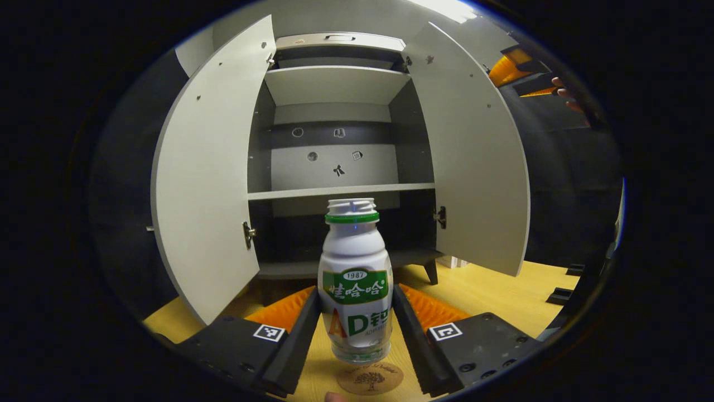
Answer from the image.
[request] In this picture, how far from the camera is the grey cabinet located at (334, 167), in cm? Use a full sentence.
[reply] The grey cabinet located at (334, 167) has a depth from the camera of 65.8 cm.
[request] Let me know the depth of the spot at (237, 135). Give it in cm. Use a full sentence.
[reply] From the viewpoint of this photo, the spot at (237, 135) is 28.4 cm away.
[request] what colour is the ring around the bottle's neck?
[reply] The ring around the neck is green.
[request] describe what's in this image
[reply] A fisheye view shows a gripper around a white drink bottle with a green label, in front of an open cabinet with two doors and mostly empty shelves.
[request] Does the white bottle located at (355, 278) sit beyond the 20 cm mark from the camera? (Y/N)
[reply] N
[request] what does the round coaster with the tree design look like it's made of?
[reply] It looks like it's made of wood or cork.
